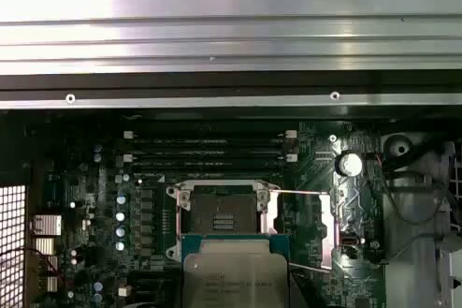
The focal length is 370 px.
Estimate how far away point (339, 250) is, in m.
0.327
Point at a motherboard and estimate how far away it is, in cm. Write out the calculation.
Pixel: (146, 195)
Opposite edges: (32, 228), (382, 216)
Size in pixels = sqrt((382 - 32)^2 + (228 - 216)^2) = 350 px
Actual size ≈ 30.4 cm
Distance = focal length * actual size / size in pixels = 370 * 30.4 / 350 = 32.1 cm
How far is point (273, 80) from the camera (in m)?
0.190
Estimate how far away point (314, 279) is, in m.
0.327
